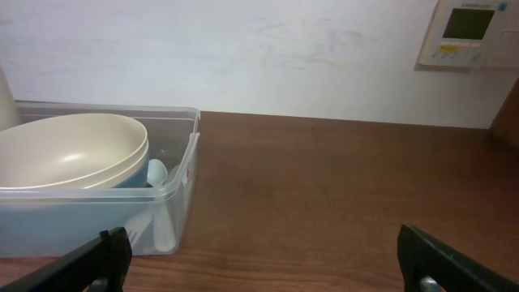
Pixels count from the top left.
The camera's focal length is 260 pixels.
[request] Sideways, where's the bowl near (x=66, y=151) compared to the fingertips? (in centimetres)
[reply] left 26.7 centimeters
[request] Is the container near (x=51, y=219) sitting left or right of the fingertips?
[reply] left
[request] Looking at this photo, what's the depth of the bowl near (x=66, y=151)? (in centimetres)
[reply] about 36.2 centimeters
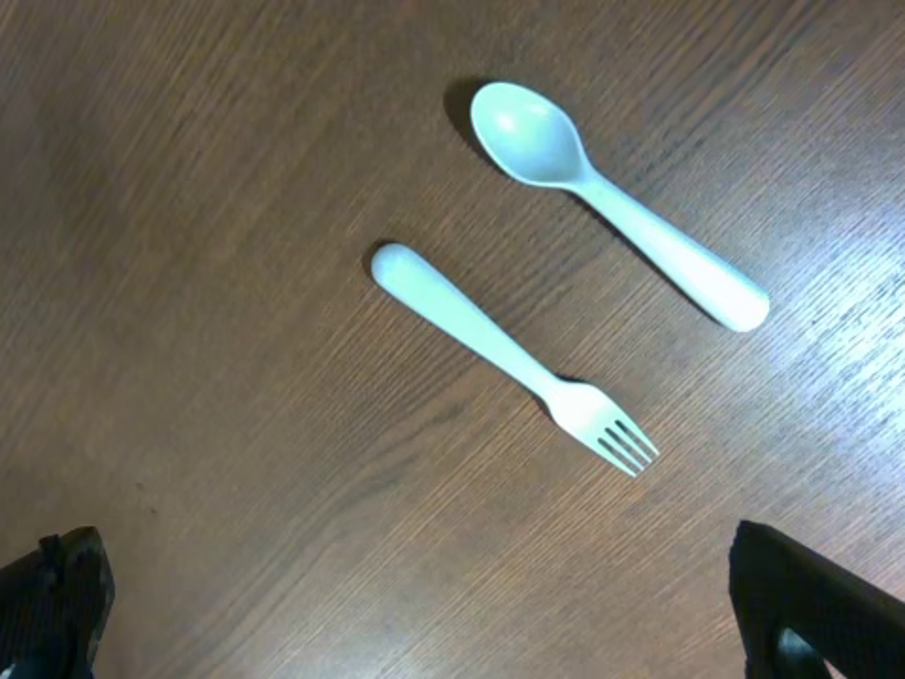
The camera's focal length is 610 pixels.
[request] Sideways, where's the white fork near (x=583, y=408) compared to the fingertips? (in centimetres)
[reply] right 8.5 centimeters
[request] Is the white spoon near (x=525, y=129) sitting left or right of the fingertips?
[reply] right
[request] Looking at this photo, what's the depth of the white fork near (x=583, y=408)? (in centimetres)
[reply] about 29.2 centimeters
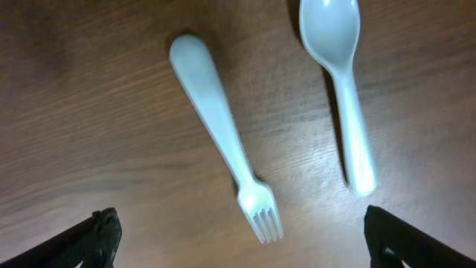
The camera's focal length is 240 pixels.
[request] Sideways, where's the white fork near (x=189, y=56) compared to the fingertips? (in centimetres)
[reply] left 2.7 centimeters
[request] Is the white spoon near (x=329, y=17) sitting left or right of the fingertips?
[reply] right
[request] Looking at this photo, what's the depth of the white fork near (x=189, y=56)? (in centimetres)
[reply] about 13.6 centimeters
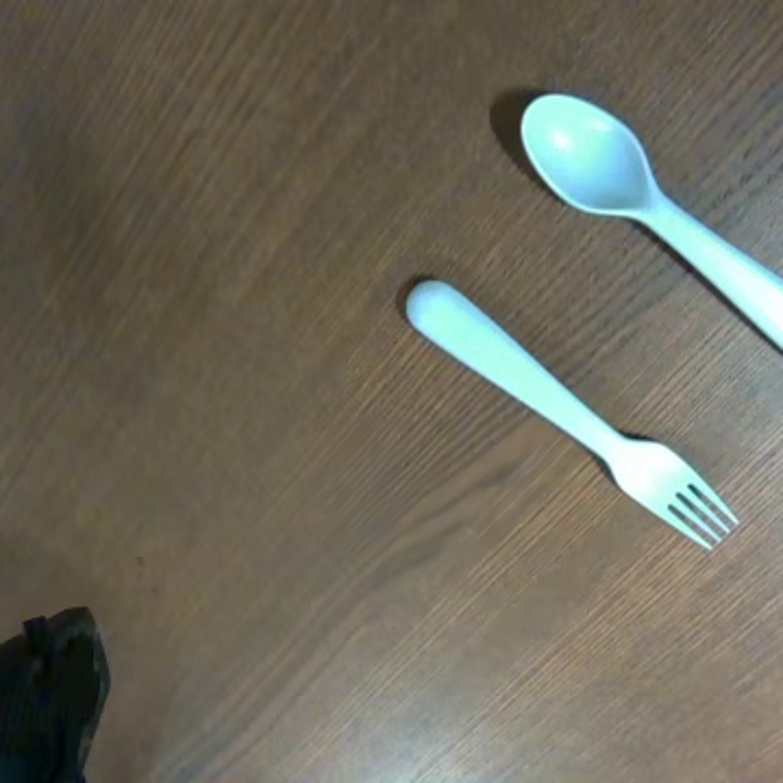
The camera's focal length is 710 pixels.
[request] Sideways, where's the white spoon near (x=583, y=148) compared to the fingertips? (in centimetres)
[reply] right 5.0 centimeters
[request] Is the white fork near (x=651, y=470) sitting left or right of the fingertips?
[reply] right
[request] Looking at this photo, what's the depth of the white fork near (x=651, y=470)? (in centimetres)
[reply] about 29.2 centimeters
